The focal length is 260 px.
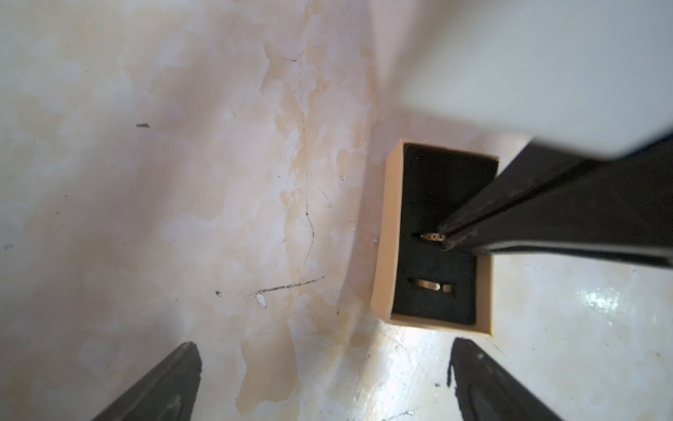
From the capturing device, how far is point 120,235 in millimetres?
125

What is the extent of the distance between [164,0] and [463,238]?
0.19m

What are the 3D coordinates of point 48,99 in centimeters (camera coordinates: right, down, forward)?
(-14.7, -5.3, 12.7)

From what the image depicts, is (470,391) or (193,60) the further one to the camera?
(193,60)

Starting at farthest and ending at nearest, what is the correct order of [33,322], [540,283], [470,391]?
[540,283] > [33,322] > [470,391]

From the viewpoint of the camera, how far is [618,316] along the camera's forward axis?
159mm

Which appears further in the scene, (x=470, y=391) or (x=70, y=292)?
(x=70, y=292)

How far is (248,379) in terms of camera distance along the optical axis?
12.7cm

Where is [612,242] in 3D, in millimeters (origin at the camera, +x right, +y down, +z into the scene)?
(64, 7, 64)

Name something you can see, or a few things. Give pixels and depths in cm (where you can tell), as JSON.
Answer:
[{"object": "marbled table", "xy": [147, 165], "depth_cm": 13.0}, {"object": "studded ring", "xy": [428, 237]}, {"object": "plain ring", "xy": [431, 284]}, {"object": "small tan box", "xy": [386, 243], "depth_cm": 13.2}]

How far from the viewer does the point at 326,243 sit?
139mm

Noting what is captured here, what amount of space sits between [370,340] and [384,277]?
0.03m

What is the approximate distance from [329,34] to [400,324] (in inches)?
5.91

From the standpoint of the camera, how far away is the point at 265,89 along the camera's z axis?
0.471 ft

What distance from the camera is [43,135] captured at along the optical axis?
0.12 meters

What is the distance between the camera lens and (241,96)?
0.464 feet

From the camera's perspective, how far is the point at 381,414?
5.28 inches

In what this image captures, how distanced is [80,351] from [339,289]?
0.405 ft
